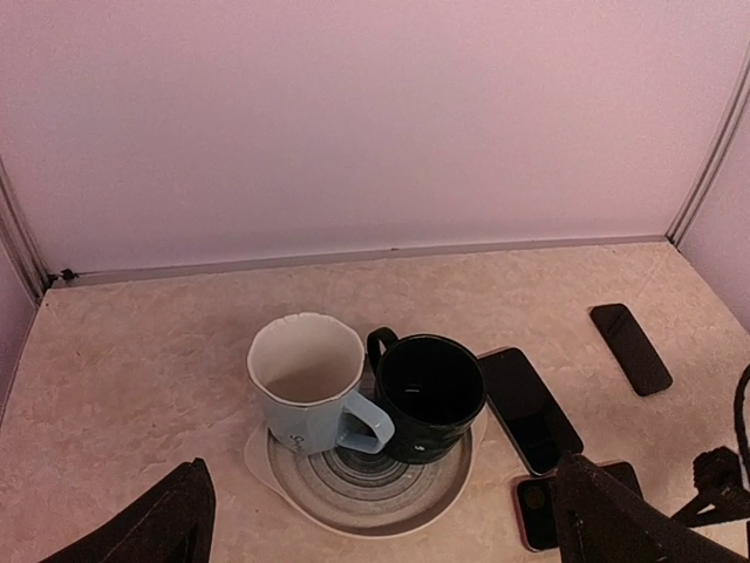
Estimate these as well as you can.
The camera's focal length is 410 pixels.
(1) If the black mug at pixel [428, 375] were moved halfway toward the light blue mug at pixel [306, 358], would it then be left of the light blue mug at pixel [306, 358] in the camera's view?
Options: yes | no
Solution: no
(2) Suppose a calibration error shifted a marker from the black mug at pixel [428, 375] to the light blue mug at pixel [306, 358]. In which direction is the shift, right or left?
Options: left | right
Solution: left
